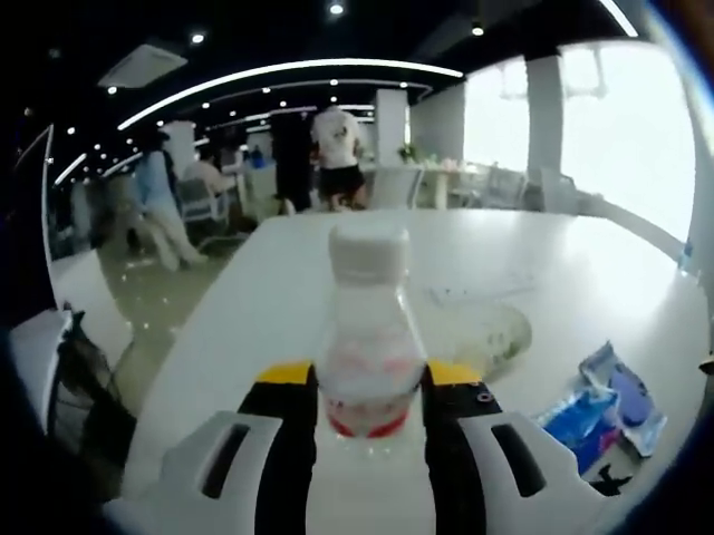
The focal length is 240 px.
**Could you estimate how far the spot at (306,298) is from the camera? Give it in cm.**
39.9

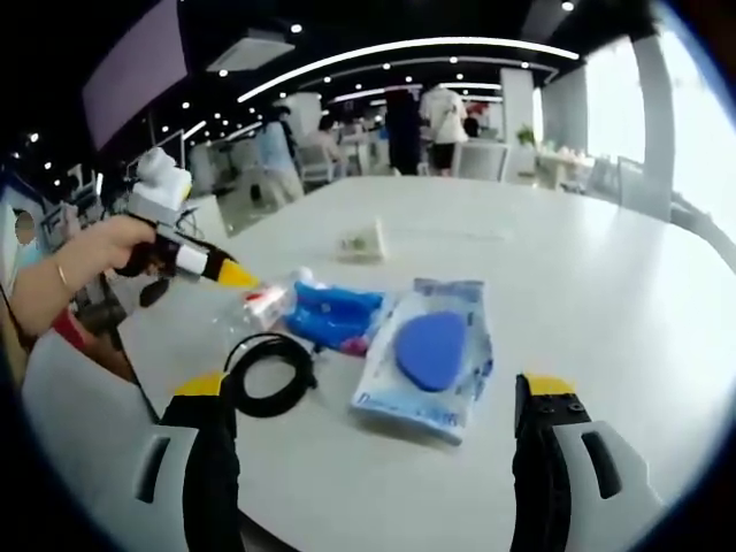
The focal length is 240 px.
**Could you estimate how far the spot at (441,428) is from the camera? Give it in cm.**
15.8

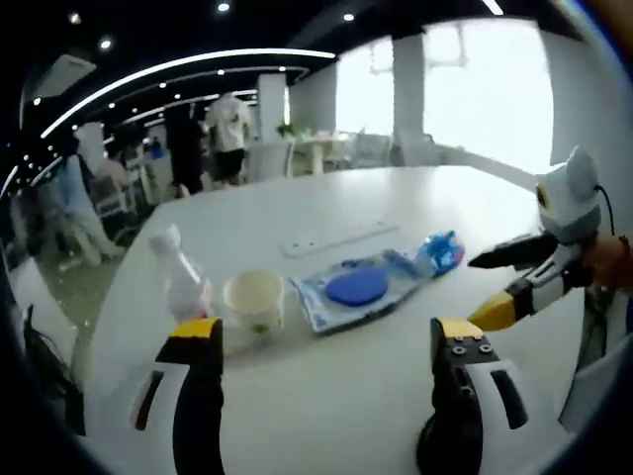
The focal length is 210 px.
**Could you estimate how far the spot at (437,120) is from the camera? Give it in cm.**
211.7

